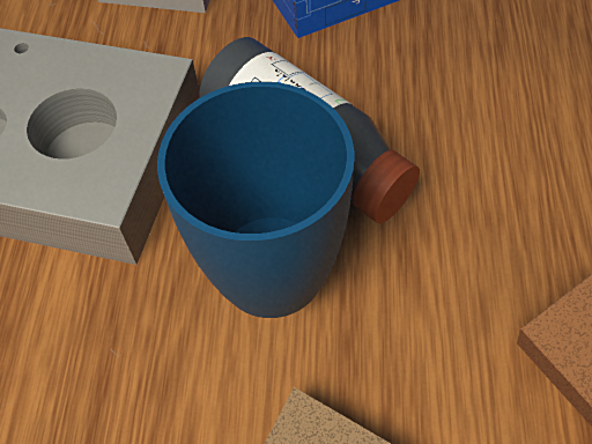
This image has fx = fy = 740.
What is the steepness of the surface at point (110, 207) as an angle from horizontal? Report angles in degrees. About 0 degrees
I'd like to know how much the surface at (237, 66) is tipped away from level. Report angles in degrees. About 15 degrees
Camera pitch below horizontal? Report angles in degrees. About 58 degrees
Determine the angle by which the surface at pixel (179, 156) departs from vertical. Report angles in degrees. About 2 degrees
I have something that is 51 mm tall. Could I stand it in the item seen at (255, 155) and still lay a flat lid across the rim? Yep
